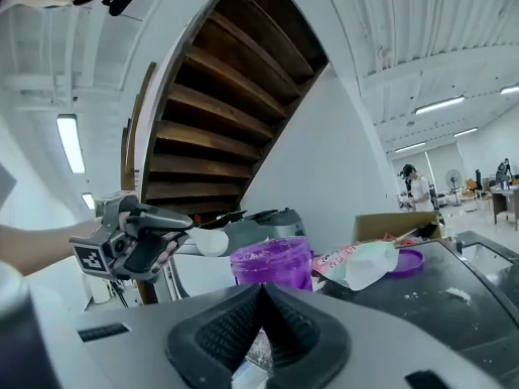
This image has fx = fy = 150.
* **width of the scoop @ <211, 243> in scene:** 5 centimeters
* **the scoop @ <211, 243> vs the purple tub @ <274, 260> nearer:** the scoop
